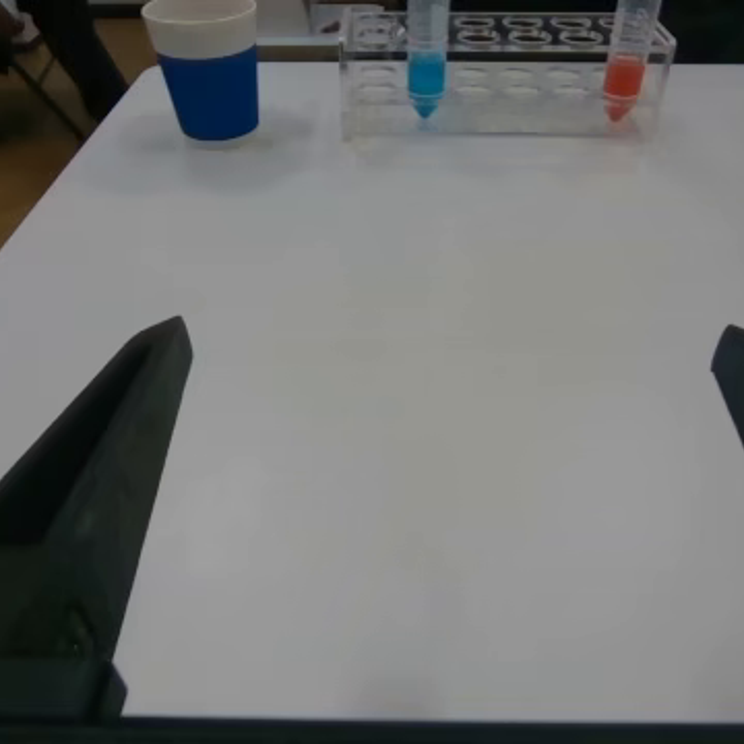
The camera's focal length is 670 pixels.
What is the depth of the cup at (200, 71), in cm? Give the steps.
Real size ~ 6.3 cm
Edge pixels: (164, 71), (257, 71)
Apparent size = 257 - 164 = 93 px
Distance from the camera = focal length * real size / apparent size = 670 * 6.3 / 93 = 45.4 cm
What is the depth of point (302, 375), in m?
0.320
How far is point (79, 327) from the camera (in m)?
0.346
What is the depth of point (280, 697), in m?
0.213
